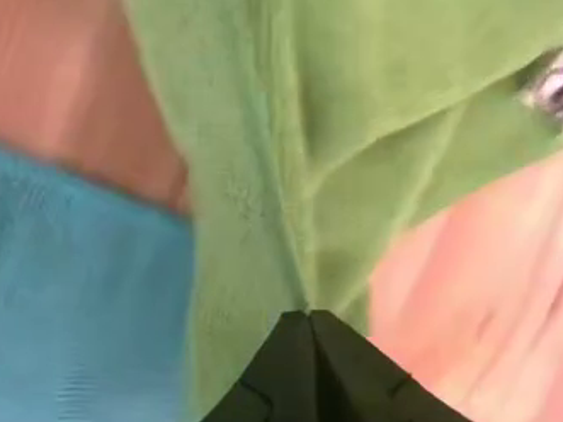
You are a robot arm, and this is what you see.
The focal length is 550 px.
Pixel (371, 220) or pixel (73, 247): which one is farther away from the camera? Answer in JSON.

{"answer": "pixel (371, 220)"}

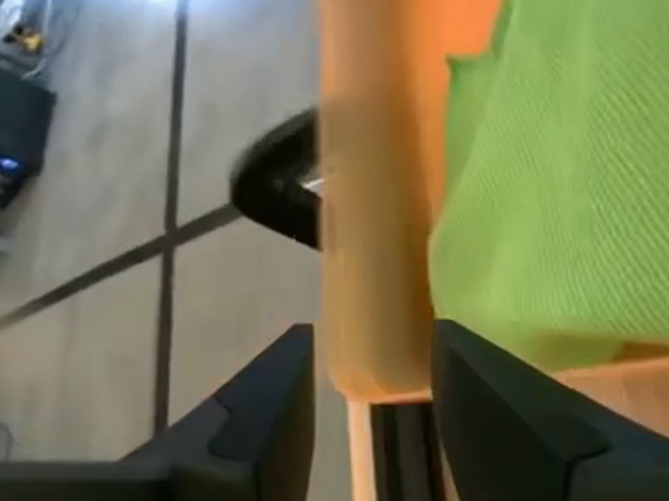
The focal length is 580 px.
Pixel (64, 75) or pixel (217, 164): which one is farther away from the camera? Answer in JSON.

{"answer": "pixel (64, 75)"}

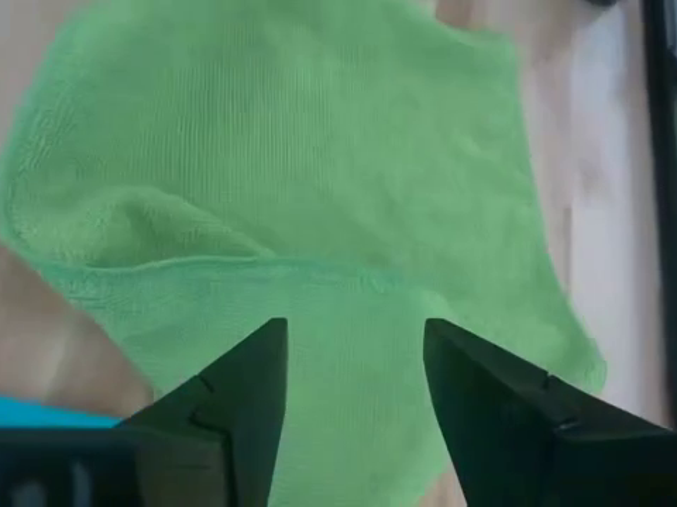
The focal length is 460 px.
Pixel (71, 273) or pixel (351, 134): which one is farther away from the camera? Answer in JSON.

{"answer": "pixel (351, 134)"}

